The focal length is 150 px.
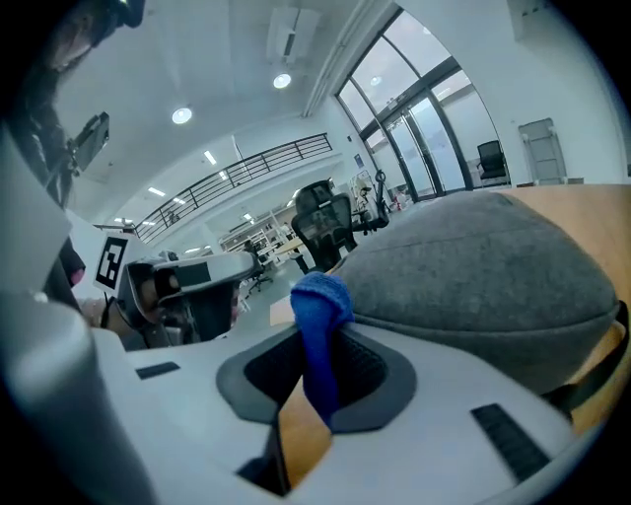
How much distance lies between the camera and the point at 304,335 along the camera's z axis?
0.292 feet

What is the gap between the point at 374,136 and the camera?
12.685ft

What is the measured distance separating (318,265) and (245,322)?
1.91m

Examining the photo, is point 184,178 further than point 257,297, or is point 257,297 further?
point 184,178

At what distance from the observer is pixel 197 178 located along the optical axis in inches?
174.71

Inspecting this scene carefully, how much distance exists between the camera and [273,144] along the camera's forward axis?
464.3cm

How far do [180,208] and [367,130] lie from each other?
6626 mm

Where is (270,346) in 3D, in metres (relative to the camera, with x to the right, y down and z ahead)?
(-0.026, 0.056, 0.074)

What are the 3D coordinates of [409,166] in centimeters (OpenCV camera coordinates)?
(260.7, -227.9, 343.9)

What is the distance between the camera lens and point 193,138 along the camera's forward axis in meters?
3.43

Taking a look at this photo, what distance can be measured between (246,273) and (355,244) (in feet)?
4.07

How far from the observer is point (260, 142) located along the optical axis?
451.9 centimetres

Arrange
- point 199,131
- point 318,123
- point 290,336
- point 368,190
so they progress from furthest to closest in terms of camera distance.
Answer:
point 318,123, point 199,131, point 368,190, point 290,336

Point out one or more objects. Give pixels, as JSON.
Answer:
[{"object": "backpack", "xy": [473, 257]}]

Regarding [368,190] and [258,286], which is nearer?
[368,190]

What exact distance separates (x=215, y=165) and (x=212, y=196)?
1450 mm

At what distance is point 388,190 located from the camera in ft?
14.96

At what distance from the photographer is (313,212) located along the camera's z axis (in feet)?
3.34
